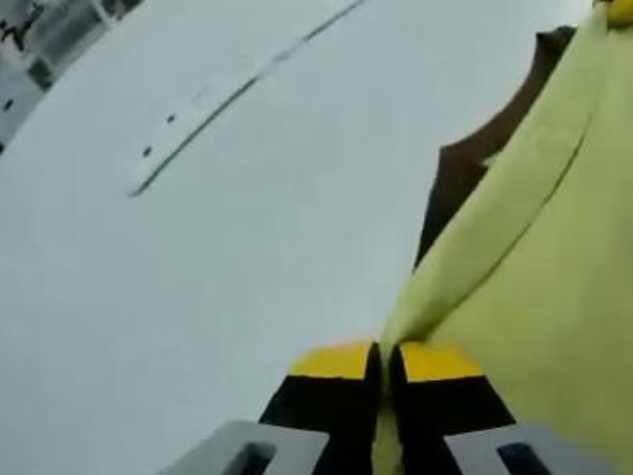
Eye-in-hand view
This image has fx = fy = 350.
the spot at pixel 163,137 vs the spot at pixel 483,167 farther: spot at pixel 163,137
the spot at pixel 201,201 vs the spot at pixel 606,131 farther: spot at pixel 201,201
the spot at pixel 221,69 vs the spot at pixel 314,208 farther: spot at pixel 221,69
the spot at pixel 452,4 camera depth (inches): 8.5
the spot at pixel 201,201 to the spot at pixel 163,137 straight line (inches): 3.4
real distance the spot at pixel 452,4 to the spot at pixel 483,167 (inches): 6.7
